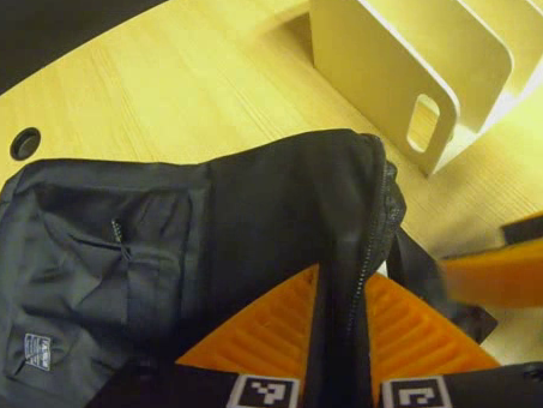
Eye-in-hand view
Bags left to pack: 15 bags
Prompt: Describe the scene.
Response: A black fabric bag with a zipper lies on a light wooden table, with orange ridged gripper fingers at its edge. A cream rack with upright dividers and an oval cutout stands behind it. Another orange piece shows at the right edge, and a small round black item sits on the left of the table.

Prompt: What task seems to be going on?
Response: Handling a zippered bag

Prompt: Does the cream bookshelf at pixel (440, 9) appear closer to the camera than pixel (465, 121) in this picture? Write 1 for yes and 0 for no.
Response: 1

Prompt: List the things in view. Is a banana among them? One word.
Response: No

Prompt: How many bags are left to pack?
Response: 15 bags

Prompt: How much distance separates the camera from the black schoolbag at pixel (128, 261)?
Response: About 30.2 centimetres.

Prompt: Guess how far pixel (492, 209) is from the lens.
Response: About 34.7 centimetres from the camera.

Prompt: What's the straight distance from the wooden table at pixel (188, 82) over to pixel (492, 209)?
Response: My estimate is 38.5 centimetres.

